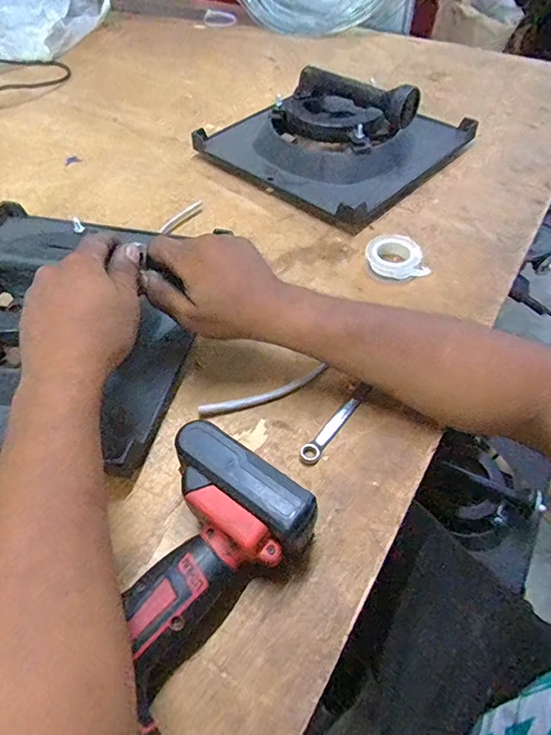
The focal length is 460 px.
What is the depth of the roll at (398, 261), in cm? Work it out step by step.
Endpoints: (368, 268), (429, 268)
Real span ≈ 6.9 cm
Apparent span = 429 - 368 = 61 px
Distance = focal length * real span / apparent span = 460 * 6.9 / 61 = 52.0 cm
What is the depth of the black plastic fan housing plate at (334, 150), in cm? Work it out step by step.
Endpoints: (191, 136), (477, 122)
Real span ≈ 40.1 cm
Apparent span = sqrt((477 - 191)^2 + (136 - 122)^2) = 286 px
Distance = focal length * real span / apparent span = 460 * 40.1 / 286 = 64.5 cm
